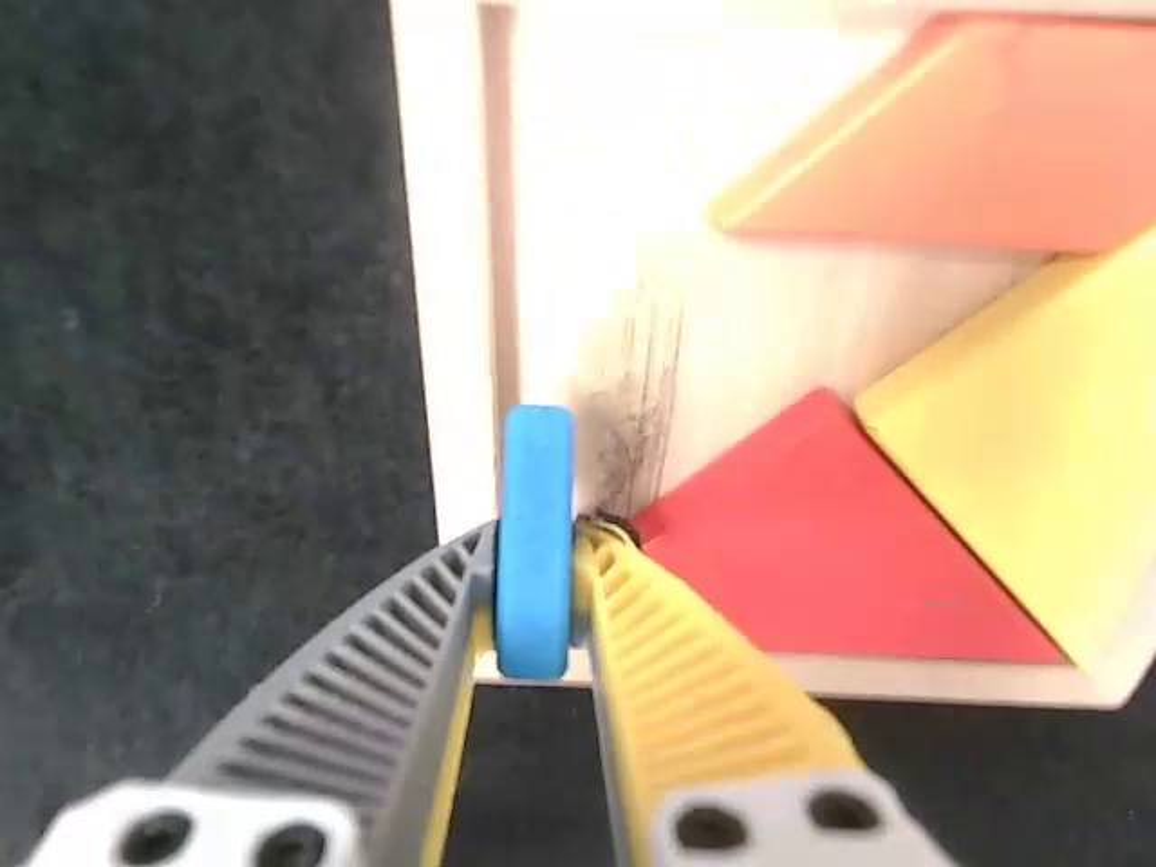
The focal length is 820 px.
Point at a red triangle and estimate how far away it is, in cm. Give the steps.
Location: (797, 533)
Edge pixels: (777, 651), (935, 513)
Size in the image = √((935 - 777)² + (651 - 513)²) = 210 px
Actual size ≈ 3.6 cm
Distance from the camera = focal length × actual size / size in the image = 820 × 3.6 / 210 = 14.1 cm
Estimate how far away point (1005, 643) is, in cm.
13.7
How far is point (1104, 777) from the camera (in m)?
0.16
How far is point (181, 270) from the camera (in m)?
0.12
